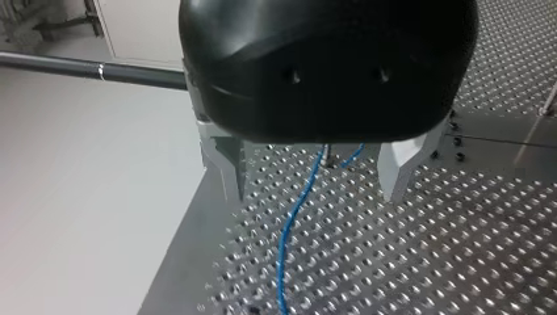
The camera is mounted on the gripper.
**Question:** Camera distance of the surface at x=128, y=265? Report lengths in mm.
**Answer:** About 1181 millimeters.

**Question:** Is it more than 1000 millimeters from the camera to the surface at x=465, y=151? Return a boolean.
**Answer:** False

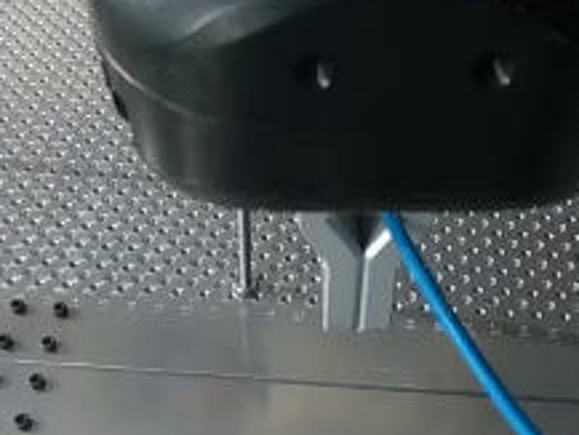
**Question:** Camera distance of the surface at x=81, y=28? Report lengths in mm.
**Answer:** About 826 millimeters.

**Question:** Is it more than 900 millimeters from the camera to the surface at x=140, y=196? Return a boolean.
**Answer:** False

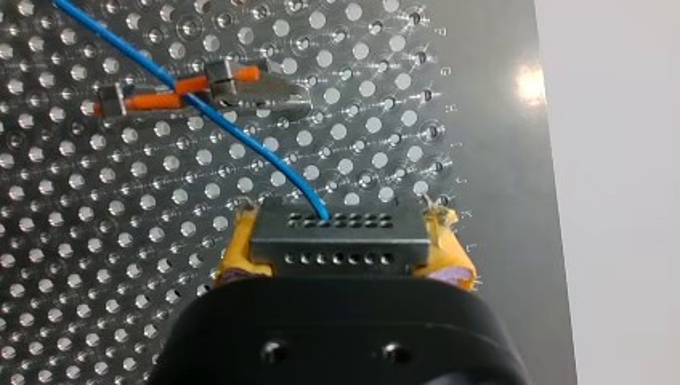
**Question:** Camera distance of the surface at x=590, y=20? Report lengths in mm.
**Answer:** About 290 millimeters.

**Question:** Is it more than 400 millimeters from the camera to the surface at x=117, y=336? Return a boolean.
**Answer:** False

